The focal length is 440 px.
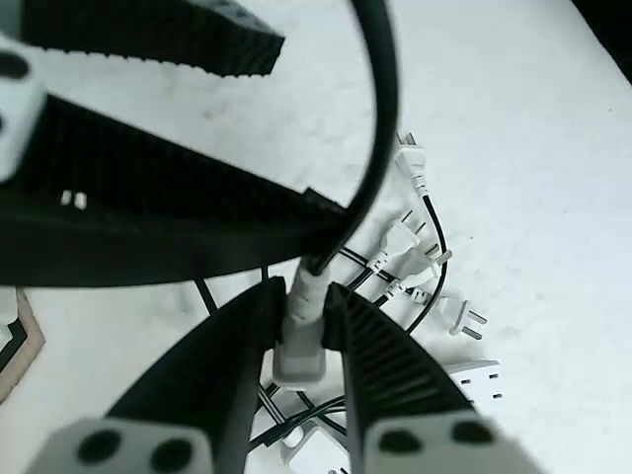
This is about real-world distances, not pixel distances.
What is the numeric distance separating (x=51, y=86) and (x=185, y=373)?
0.876ft

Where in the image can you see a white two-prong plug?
(298, 358)

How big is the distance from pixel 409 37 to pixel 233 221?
33.8 centimetres

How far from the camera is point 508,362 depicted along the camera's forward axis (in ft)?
1.01

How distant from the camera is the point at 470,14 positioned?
15.09 inches

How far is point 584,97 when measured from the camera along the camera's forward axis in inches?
15.34

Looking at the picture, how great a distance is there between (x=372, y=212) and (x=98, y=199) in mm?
256

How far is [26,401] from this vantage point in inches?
9.23

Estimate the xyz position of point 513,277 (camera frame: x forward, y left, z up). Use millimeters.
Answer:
(325, -136, -29)

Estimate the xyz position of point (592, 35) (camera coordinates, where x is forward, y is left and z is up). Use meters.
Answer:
(0.414, -0.249, 0.188)

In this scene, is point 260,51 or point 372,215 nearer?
point 260,51

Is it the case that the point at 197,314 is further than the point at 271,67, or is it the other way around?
the point at 197,314

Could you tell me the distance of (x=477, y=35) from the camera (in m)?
0.38

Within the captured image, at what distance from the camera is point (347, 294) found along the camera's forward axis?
0.416 feet

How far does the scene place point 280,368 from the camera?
0.12m

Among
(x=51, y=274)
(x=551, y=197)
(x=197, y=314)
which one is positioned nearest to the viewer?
(x=51, y=274)

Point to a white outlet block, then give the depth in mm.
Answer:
[476, 379], 276 mm

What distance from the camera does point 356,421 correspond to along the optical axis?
3.31 inches

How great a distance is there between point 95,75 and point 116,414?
0.27m
